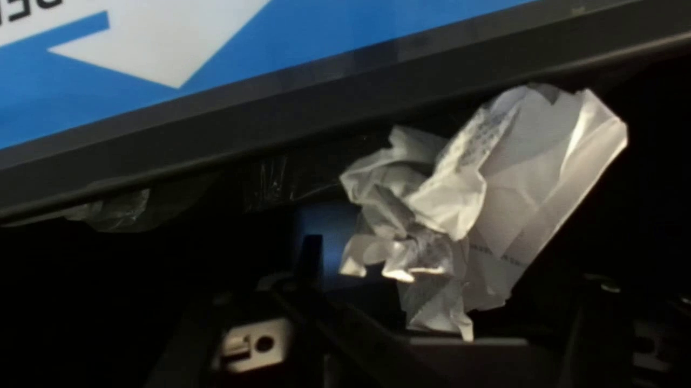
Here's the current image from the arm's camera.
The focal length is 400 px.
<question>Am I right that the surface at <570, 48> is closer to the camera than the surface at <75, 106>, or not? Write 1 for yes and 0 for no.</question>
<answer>1</answer>
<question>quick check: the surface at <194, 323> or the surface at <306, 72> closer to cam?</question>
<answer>the surface at <194, 323></answer>
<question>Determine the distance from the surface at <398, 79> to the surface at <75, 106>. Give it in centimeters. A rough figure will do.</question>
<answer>12 centimeters</answer>
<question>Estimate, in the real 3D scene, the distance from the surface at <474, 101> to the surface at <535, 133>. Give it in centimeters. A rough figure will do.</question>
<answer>2 centimeters</answer>
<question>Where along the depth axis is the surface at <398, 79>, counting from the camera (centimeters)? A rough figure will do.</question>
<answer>12 centimeters</answer>
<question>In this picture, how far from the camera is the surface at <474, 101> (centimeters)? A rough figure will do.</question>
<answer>13 centimeters</answer>
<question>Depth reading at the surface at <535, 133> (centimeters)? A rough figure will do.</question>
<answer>12 centimeters</answer>
